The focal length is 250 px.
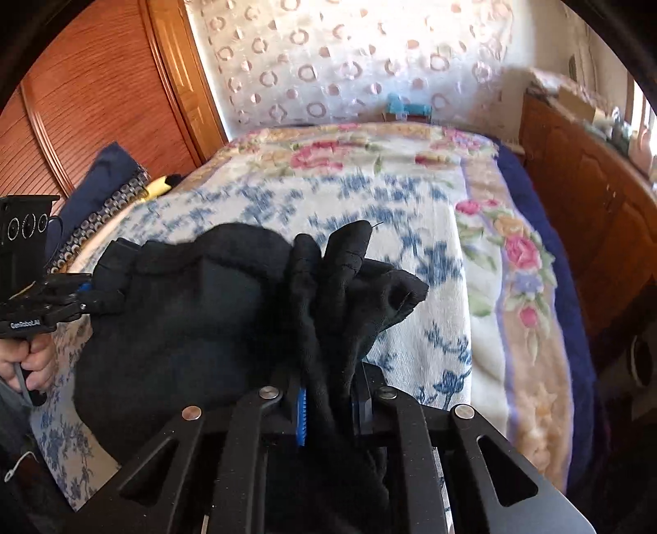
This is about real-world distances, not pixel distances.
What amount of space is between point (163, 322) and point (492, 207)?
778mm

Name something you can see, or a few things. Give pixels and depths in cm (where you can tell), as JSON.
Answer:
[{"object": "pink floral blanket", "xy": [522, 255], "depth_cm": 48.3}, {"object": "wooden wardrobe", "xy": [102, 90]}, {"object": "black garment", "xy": [197, 311], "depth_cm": 12.0}]

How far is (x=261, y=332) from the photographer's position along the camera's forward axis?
0.430 feet

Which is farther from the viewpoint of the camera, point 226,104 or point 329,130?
point 226,104

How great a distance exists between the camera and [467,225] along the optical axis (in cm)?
56.7

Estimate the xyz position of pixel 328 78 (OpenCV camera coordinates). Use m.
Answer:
(0.009, -1.448, 1.406)

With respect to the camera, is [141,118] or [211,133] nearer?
[141,118]

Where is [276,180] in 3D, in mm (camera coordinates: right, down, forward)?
(-62, -121, 287)

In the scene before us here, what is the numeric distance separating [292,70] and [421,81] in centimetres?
92.0

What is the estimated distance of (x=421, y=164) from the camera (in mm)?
785

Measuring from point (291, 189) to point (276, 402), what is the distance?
0.25 meters

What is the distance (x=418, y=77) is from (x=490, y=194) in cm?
124.6

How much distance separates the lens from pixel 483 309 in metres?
0.42

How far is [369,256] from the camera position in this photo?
0.641 ft

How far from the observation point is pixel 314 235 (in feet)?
0.72

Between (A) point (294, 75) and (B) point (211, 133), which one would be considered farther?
(B) point (211, 133)

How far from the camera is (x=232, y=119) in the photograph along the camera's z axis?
71.91 inches

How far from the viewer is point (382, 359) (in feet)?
0.48
